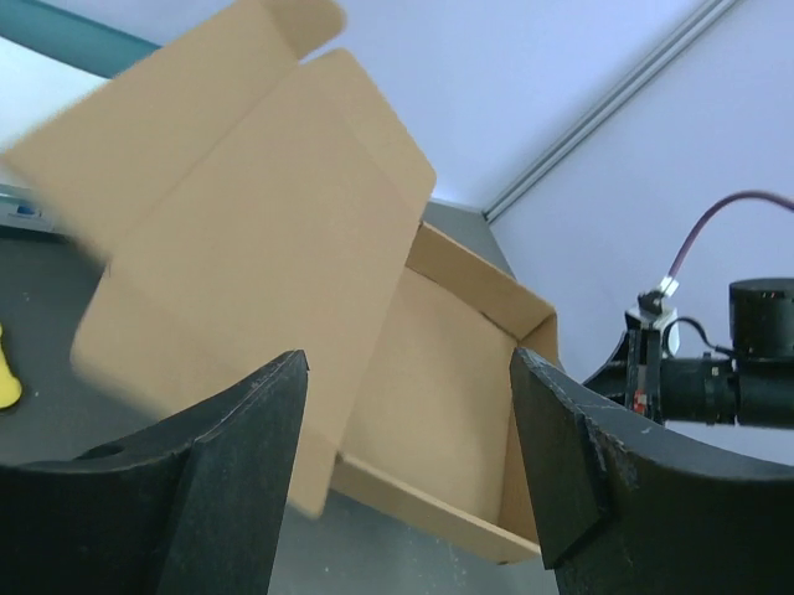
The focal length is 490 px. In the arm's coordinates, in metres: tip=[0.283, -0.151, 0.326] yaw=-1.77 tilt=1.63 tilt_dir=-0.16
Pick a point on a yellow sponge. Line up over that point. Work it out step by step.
Yellow sponge: pixel (9, 384)
Where the gripper would land: (143, 581)
Error right in the picture ≈ -0.132 m
Error up in the picture ≈ 0.097 m
Picture right, in the arm's axes = (cos(yaw), sin(yaw)) = (cos(-1.77), sin(-1.77)) = (-0.198, -0.980)
Picture up, in the arm's axes = (-sin(yaw), cos(yaw)) = (0.980, -0.198)
Move = error right × picture right + error up × picture up = -0.132 × (-0.198, -0.980) + 0.097 × (0.980, -0.198) = (0.121, 0.110) m
Goal = tip + move = (0.283, -0.151) + (0.121, 0.110) = (0.404, -0.041) m
Length of the move = √(0.121² + 0.110²) = 0.164 m
Lined up to begin with (within 0.02 m)? 0.164 ≥ 0.02, so no
